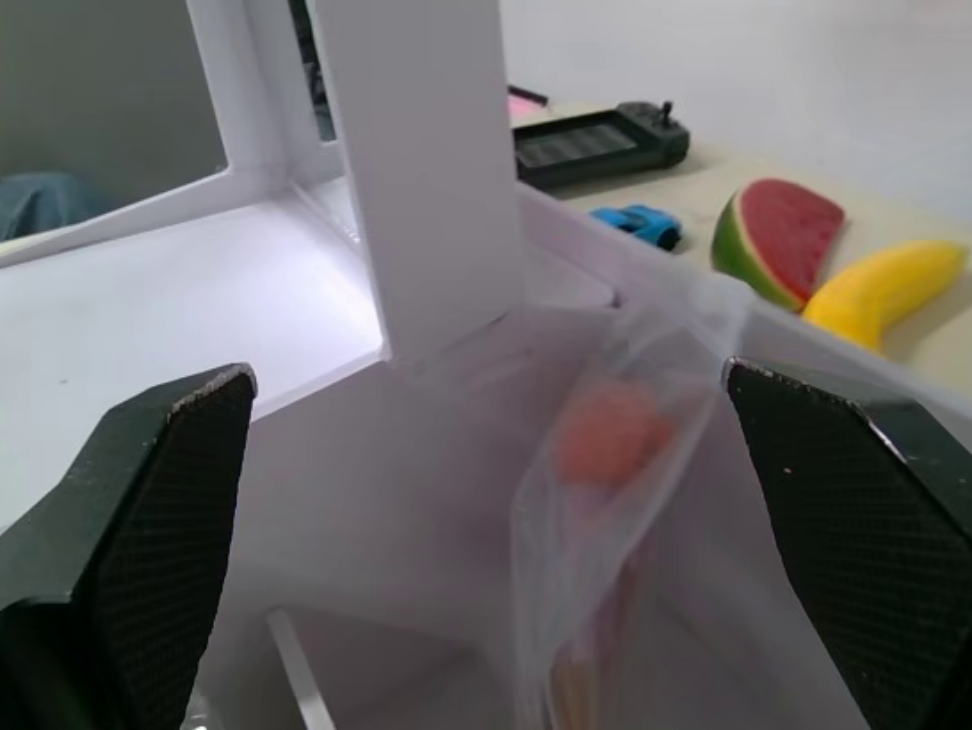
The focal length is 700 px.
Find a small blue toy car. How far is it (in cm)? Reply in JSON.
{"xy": [664, 223], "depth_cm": 47.8}
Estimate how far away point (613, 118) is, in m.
0.68
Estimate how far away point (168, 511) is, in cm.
7.0
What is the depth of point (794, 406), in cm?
8.7
